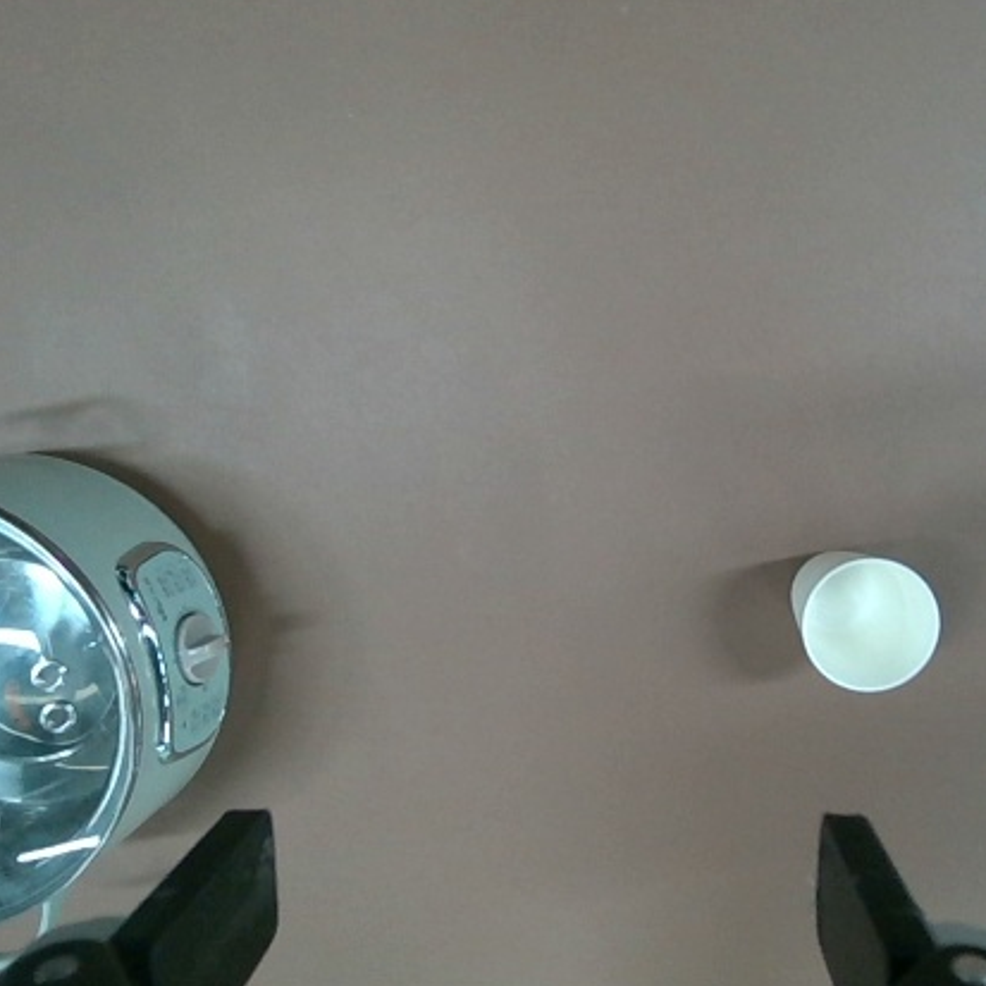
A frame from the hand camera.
<question>Are my fingertips within 0.19 m of the cup at <870, 617>?</question>
<answer>no</answer>
